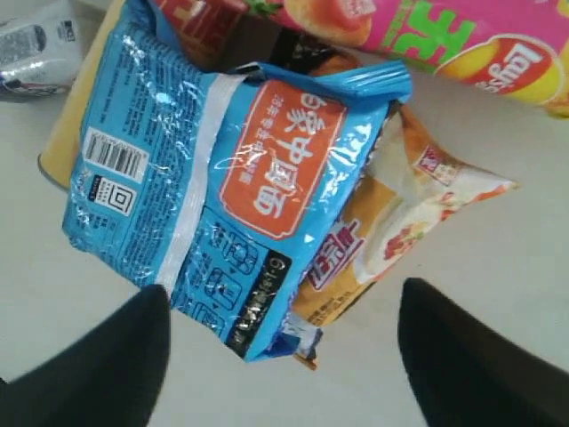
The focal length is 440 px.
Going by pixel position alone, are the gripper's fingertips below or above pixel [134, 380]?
In the photo, the gripper's fingertips are above pixel [134, 380].
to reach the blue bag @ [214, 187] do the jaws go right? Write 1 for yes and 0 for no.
0
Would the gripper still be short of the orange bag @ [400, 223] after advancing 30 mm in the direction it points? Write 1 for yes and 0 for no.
1
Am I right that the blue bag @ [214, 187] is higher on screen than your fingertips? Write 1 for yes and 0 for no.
1.
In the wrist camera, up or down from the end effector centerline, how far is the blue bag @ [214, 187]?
8 mm up relative to the gripper axis.
